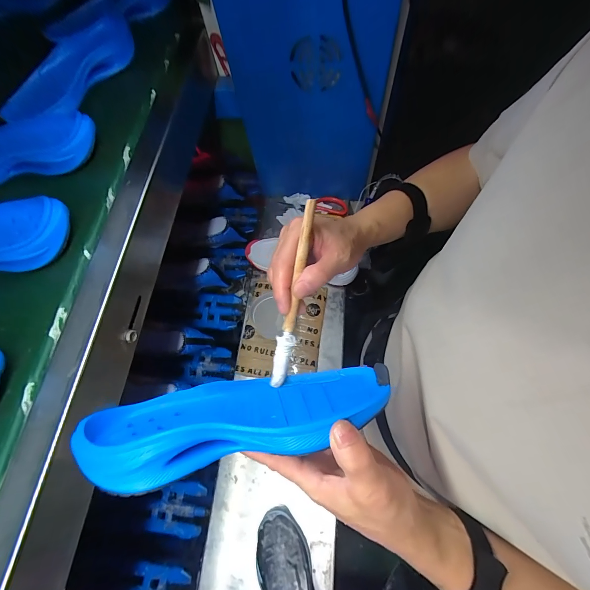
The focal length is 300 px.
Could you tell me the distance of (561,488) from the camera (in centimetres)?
17.5

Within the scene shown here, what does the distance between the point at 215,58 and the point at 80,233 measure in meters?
0.47

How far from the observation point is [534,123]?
9.19 inches

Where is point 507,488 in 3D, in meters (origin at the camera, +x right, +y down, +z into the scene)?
(0.152, 0.138, 0.215)

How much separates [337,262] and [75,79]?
1.769ft

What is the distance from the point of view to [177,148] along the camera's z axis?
0.77m

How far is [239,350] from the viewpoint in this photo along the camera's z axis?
69.6cm

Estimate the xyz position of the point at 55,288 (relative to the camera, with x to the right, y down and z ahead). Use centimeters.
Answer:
(-27.5, -0.7, 34.7)

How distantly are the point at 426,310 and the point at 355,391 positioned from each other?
0.10 m

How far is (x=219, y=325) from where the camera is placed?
0.78 meters

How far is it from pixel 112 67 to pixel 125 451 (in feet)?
1.88

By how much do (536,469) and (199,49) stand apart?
2.588 feet

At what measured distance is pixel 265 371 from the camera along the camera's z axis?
0.67 meters

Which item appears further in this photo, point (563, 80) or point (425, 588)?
point (425, 588)

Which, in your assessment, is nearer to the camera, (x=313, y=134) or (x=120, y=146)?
(x=120, y=146)

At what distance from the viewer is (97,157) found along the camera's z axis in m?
0.42

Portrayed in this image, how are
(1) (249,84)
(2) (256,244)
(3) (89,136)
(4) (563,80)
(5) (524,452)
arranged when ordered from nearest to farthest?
(5) (524,452), (4) (563,80), (3) (89,136), (1) (249,84), (2) (256,244)

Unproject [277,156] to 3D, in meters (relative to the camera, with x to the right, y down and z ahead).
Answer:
(-0.046, -0.377, 0.819)

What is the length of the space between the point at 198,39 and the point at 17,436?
0.69 meters

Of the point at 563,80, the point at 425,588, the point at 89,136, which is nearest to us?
the point at 563,80

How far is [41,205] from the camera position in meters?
0.35

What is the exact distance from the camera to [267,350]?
2.245 ft
